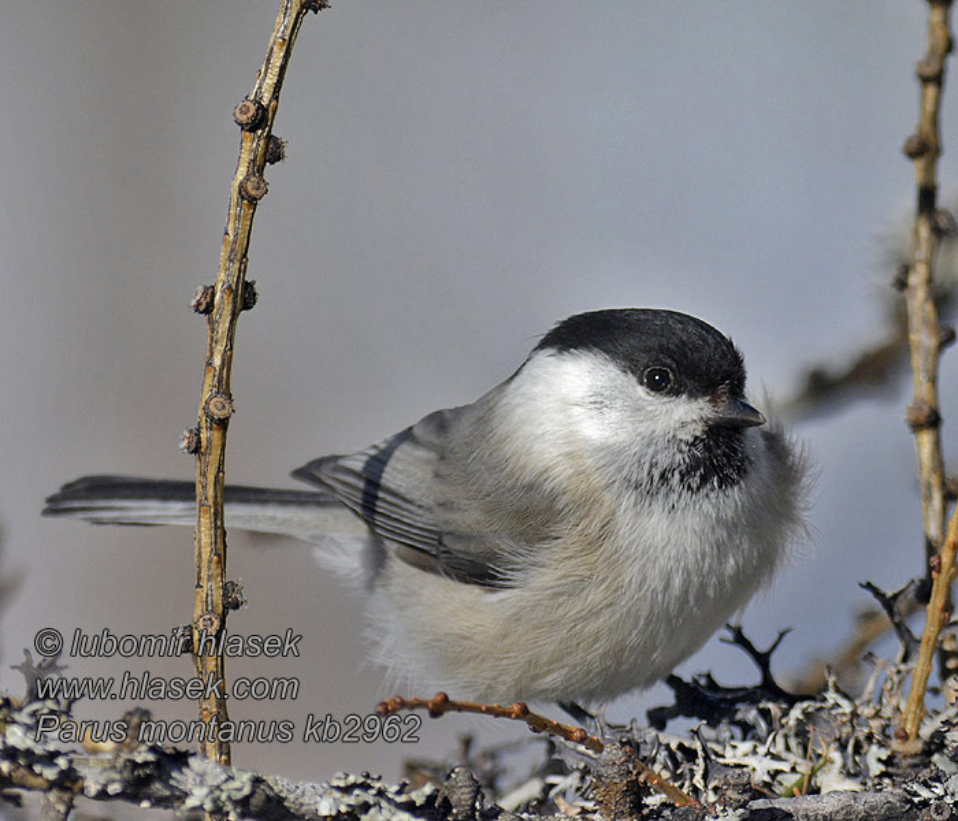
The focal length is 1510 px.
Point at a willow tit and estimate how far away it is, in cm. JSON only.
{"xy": [542, 512], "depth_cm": 23.4}
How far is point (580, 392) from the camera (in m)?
0.24
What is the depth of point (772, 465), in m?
0.24
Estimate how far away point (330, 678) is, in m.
0.29
